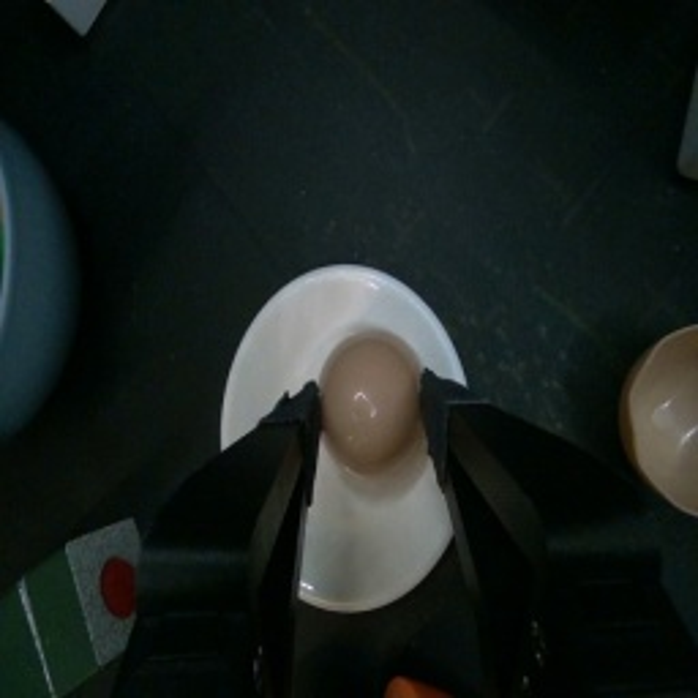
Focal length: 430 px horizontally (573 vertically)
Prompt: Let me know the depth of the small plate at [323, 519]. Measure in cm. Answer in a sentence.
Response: In this image, the depth of the small plate at [323, 519] is roughly 16.7 centimeters.

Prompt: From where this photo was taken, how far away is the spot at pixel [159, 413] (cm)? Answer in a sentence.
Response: The distance from the camera to the spot at pixel [159, 413] is 19.3 centimeters.

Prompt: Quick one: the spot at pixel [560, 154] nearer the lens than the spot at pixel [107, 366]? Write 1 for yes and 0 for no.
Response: 1

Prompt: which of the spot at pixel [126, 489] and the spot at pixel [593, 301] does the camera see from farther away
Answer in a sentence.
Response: For the spot at pixel [126, 489] versus the spot at pixel [593, 301], the deeper object is the spot at pixel [126, 489].

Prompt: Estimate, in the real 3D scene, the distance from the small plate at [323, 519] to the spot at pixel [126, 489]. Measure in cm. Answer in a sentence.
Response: From the small plate at [323, 519] to the spot at pixel [126, 489] it is 9.4 centimeters.

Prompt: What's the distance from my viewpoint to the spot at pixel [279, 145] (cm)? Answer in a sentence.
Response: The spot at pixel [279, 145] appears at a camera distance of 19.5 centimeters.

